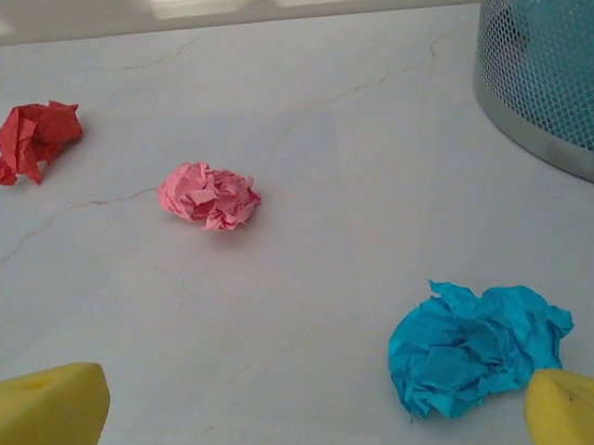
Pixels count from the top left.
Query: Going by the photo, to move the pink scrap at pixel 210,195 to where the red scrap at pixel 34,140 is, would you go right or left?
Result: left
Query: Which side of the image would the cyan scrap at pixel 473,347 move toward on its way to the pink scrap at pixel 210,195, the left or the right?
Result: left
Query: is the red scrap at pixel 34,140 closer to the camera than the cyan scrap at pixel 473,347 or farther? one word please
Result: farther
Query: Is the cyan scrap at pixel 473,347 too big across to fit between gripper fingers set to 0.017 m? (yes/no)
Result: Yes
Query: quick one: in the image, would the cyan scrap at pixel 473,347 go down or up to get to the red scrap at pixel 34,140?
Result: up
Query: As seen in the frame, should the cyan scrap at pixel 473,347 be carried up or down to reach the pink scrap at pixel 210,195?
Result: up
